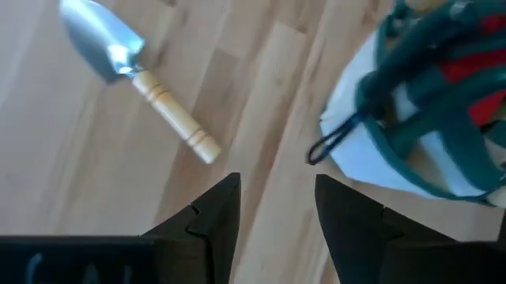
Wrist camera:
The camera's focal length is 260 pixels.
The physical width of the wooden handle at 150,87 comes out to 0.7 in.
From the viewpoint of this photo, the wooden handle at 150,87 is 8.4 in away.
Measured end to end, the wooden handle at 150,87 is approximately 3.8 in.
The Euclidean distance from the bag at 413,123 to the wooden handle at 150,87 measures 7.6 in.
